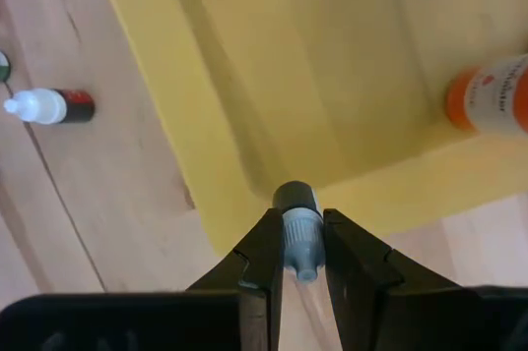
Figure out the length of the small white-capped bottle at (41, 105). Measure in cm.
approx. 4.6 centimeters
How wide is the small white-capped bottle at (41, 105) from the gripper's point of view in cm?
approx. 1.7 centimeters
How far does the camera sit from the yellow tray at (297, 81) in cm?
approx. 17.9 centimeters
